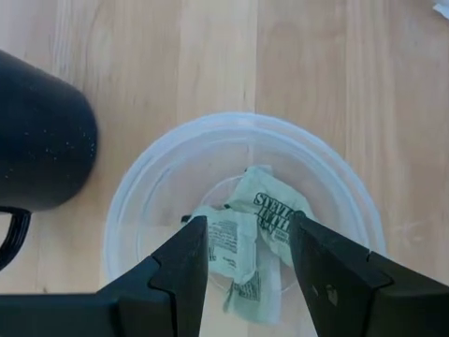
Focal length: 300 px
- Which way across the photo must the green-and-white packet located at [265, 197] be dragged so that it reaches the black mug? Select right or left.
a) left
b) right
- a
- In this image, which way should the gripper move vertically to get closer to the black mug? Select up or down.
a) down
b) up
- b
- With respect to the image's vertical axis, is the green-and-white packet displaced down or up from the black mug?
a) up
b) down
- b
